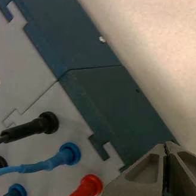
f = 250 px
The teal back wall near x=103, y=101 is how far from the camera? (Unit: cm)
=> around 15.6 centimetres
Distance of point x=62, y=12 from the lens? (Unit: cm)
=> around 18.8 centimetres
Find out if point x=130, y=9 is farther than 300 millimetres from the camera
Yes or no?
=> no
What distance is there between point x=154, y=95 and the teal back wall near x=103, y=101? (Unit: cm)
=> around 7.2 centimetres
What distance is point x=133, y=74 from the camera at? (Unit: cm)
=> around 22.0 centimetres
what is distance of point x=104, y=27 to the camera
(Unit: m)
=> around 0.228 metres
